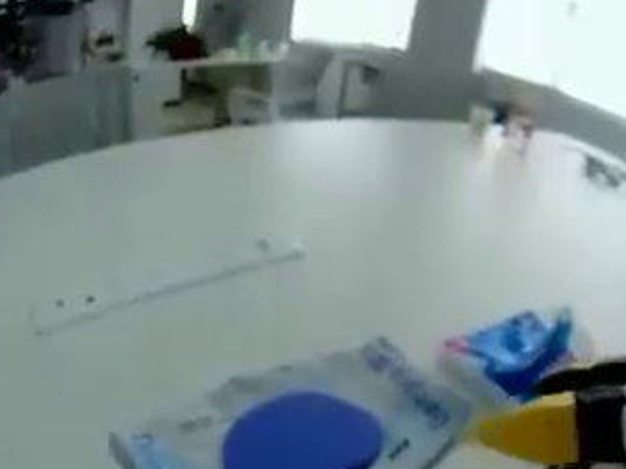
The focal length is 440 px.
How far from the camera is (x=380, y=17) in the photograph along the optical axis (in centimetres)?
323.4

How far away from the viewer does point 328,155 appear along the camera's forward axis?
0.848 m

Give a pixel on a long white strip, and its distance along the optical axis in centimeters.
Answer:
[165,284], 42.5 centimeters

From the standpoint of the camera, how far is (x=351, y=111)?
2.925 meters

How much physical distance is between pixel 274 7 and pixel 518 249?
184.53 inches

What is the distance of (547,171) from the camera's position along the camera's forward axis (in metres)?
0.996

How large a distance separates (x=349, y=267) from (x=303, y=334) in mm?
125

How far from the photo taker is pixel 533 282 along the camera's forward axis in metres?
0.479

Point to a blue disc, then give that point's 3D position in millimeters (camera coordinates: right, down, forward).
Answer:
(291, 451), at (-16, 129, 245)

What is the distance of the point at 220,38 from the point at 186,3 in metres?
0.697

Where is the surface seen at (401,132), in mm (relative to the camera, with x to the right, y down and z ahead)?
(219, -271, 1120)

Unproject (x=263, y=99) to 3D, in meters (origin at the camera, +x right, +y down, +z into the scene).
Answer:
(-0.321, -0.854, 2.677)

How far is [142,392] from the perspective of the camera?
296mm

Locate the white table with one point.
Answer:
(301, 184)

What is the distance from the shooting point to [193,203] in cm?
60.7

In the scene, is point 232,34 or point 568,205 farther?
point 232,34

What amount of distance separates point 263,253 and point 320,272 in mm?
70

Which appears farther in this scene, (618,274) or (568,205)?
(568,205)

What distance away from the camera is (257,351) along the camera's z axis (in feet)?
1.129

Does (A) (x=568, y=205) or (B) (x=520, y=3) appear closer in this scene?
(A) (x=568, y=205)
